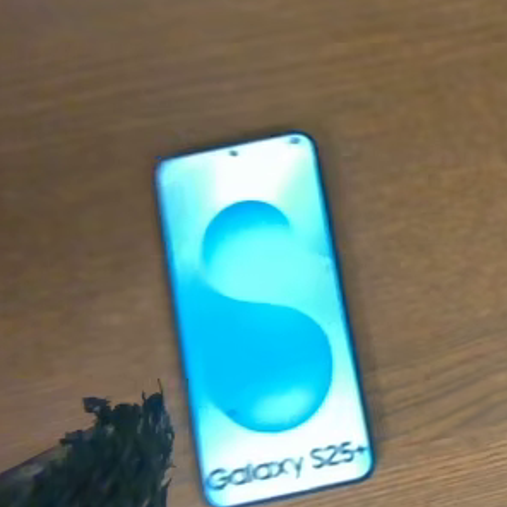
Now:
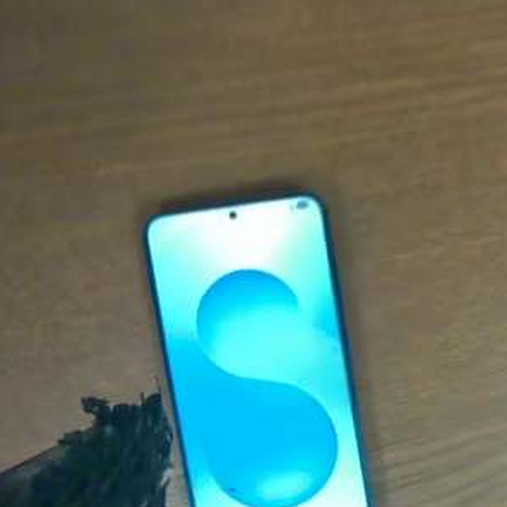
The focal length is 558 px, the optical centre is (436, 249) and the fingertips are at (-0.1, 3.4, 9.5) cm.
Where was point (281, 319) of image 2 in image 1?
[278, 244]
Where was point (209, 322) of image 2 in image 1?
[213, 251]
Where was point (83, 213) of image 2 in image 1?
[101, 165]
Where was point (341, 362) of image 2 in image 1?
[334, 281]
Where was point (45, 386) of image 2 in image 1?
[62, 324]
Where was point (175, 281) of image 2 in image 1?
[182, 216]
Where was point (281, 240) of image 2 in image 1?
[276, 173]
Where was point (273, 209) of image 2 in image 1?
[269, 146]
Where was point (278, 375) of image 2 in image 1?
[275, 298]
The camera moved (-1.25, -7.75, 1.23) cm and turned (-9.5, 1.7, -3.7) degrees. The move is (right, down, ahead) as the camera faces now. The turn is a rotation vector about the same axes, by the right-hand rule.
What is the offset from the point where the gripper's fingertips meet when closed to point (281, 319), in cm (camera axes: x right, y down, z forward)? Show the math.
In image 1: (278, 244)
Lens distortion: small
With the camera's turn undone = (278, 244) rotated by (9.5, -1.7, 3.7) degrees = (261, 139)
Parallax in y = 139 - 319 = -180 px
Pixels from centre = 139 - 249 = -110 px
Depth = (focal length × move down - pixels from centre × move ahead) / parallax = (558 × (-7.75) - (-110) × 1.23) / (-180) = (-4324.5 - (-135.3)) / (-180) = -4189.2 / (-180) = 23.3 cm
Right of the camera = (x - centre x) × depth / focal length = (281 - 436) × 23.3 / 558 = -6.5 cm
Down from the camera = (y - centre y) × depth / focal length = (319 - 249) × 23.3 / 558 = 2.9 cm
Offset = (right, down, depth) - fingertips = (-6.5, 2.9, 23.3) - (-0.1, 3.4, 9.5) = (-6.4, -0.5, 13.8) cm
Is that point where the fingertips would close? no
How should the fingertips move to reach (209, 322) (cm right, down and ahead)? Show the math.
In image 1: (213, 251)
Lens distortion: small
With the camera's turn undone = (213, 251) rotated by (9.5, -1.7, 3.7) degrees = (193, 142)
Parallax in y = 142 - 322 = -180 px
Pixels from centre = 142 - 249 = -107 px
Depth = (focal length × move down - pixels from centre × move ahead) / parallax = (558 × (-7.75) - (-107) × 1.23) / (-180) = (-4324.5 - (-131.61)) / (-180) = -4192.89 / (-180) = 23.3 cm
Right of the camera = (x - centre x) × depth / focal length = (209 - 436) × 23.3 / 558 = -9.5 cm
Down from the camera = (y - centre y) × depth / focal length = (322 - 249) × 23.3 / 558 = 3.0 cm
Offset = (right, down, depth) - fingertips = (-9.5, 3.0, 23.3) - (-0.1, 3.4, 9.5) = (-9.4, -0.4, 13.8) cm
Is that point where the fingertips would close? no
